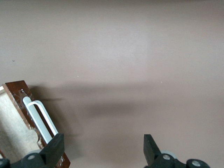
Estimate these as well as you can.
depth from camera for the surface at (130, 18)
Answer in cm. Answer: 50.2 centimeters
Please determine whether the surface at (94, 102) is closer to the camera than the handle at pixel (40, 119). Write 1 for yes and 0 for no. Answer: 0
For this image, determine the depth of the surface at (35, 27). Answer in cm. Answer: 51.1 centimeters
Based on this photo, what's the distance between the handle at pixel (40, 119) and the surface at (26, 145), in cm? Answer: 15.0 centimeters
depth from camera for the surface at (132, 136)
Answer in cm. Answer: 59.2 centimeters
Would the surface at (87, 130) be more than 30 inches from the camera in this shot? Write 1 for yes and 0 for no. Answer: 0
